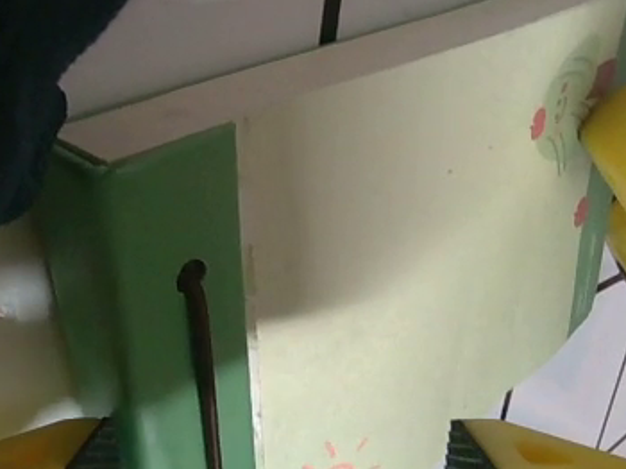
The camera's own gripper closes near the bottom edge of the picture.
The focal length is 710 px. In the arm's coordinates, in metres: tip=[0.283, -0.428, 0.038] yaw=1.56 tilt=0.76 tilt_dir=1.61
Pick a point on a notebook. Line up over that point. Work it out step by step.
Notebook: at (417, 299)
Where the gripper would land: (235, 416)
Error right in the image ≈ 0.043 m
Error up in the image ≈ 0.001 m
Image right, in the arm's axes = (cos(yaw), sin(yaw)) = (cos(1.56), sin(1.56)) = (0.011, 1.000)
Image up, in the arm's axes = (-sin(yaw), cos(yaw)) = (-1.000, 0.011)
Move = error right × image right + error up × image up = 0.043 × (0.011, 1.000) + 0.001 × (-1.000, 0.011) = (-0.001, 0.043) m
Goal = tip + move = (0.283, -0.428) + (-0.001, 0.043) = (0.282, -0.385) m
Distance to move = √((-0.001)² + 0.043²) = 0.043 m
Lined up to begin with (within 0.02 m)? 0.043 ≥ 0.02, so no
